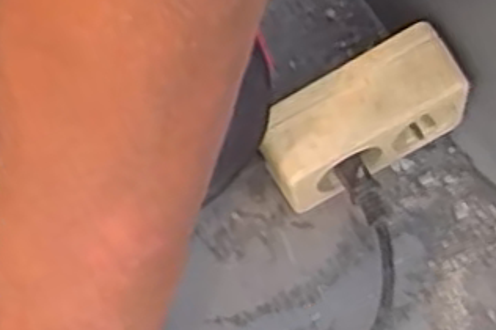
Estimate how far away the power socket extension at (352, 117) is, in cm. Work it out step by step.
Endpoints: (269, 171), (458, 63)
Physical span ~ 11.2 cm
Span in the image = sqrt((458 - 269)**2 + (171 - 63)**2) = 218 px
Focal length ~ 920 px
Distance from the camera = focal length * physical span / span in the image = 920 * 11.2 / 218 = 47.3 cm
